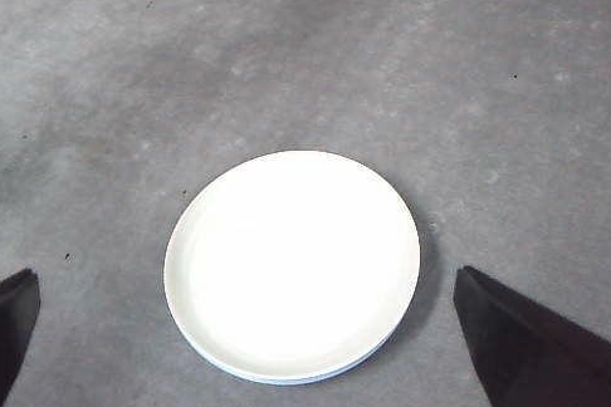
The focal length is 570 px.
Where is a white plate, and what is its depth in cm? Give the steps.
Pixel: (293, 259)
Opposite edges: (203, 356), (381, 177)
Apparent span = sqrt((381 - 203)^2 + (356 - 177)^2) = 252 px
True span ≈ 20.1 cm
Depth = focal length * true span / apparent span = 570 * 20.1 / 252 = 45.5 cm
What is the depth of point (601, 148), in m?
0.48
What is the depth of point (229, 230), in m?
0.49
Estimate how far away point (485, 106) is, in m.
0.54
